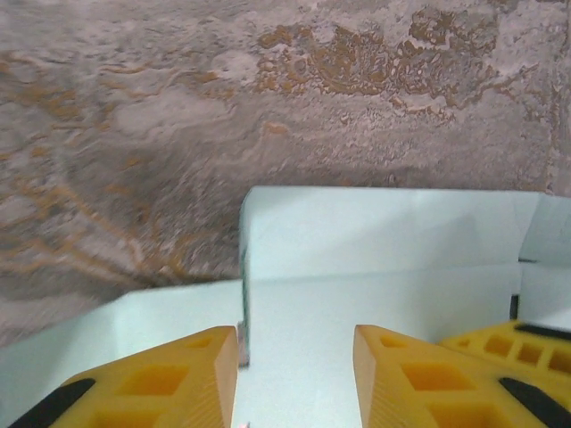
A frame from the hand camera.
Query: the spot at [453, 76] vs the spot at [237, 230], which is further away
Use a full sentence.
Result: Of the spot at [453, 76] and the spot at [237, 230], the camera is farther from the spot at [453, 76].
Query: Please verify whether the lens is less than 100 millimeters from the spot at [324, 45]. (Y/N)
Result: N
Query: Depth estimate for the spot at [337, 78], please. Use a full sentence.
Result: In this image, the depth of the spot at [337, 78] is roughly 146 millimeters.
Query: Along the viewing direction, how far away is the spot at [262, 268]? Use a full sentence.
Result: Seen from the camera, the spot at [262, 268] lies at a depth of 144 millimeters.
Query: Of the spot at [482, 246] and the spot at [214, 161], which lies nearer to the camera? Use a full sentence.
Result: Weighing the spot at [482, 246] against the spot at [214, 161] for camera distance, the nearer is the spot at [214, 161].
